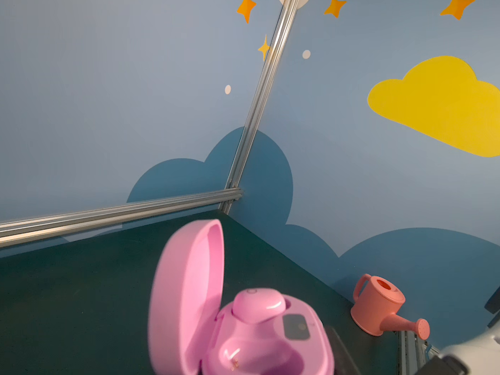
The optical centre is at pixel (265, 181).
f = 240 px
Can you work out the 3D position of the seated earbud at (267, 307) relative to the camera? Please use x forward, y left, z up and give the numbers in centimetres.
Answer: (8.9, -0.2, -3.7)
